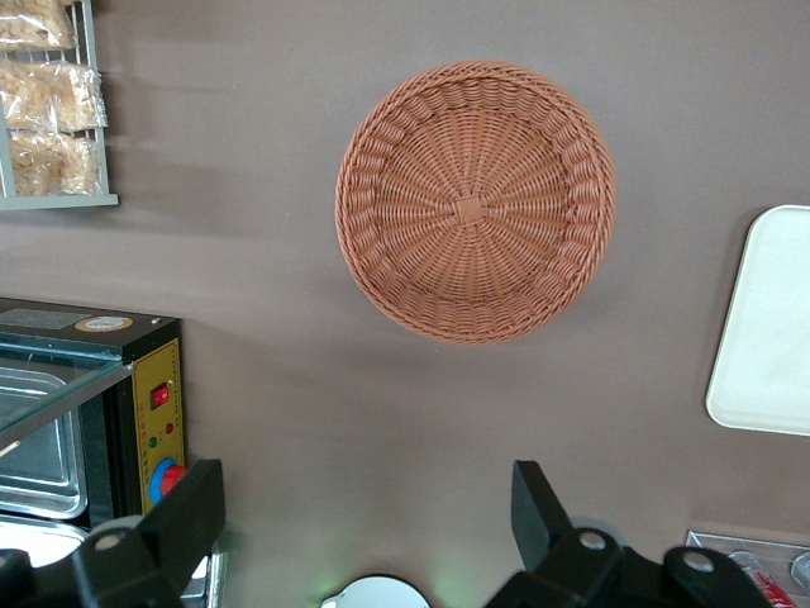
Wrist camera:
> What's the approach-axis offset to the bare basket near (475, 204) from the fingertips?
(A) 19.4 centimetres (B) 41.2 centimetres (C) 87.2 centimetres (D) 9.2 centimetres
B
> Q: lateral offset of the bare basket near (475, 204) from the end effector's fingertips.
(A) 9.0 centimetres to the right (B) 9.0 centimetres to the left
A
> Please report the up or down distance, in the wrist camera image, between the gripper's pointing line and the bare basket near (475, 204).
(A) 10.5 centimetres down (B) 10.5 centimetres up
B
